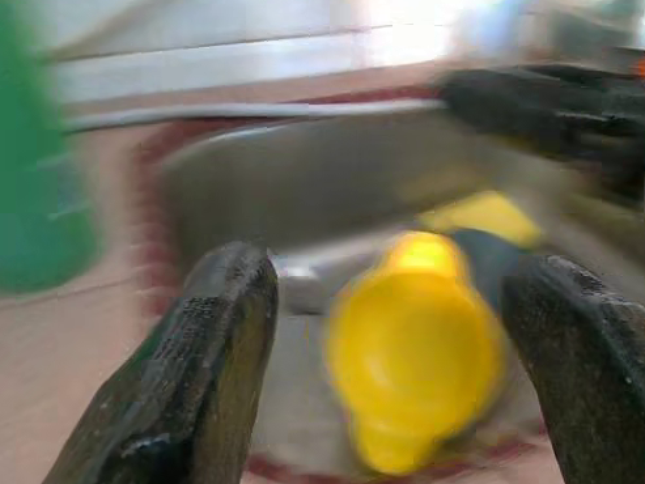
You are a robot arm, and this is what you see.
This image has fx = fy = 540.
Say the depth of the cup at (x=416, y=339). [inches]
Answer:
12.7
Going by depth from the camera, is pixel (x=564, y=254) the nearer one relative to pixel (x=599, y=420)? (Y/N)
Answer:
N
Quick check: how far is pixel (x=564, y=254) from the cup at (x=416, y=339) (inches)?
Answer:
9.9
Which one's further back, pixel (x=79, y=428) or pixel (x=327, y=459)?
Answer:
pixel (x=327, y=459)
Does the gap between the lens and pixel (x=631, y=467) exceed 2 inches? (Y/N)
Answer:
Y
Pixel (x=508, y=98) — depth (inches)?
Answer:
7.4
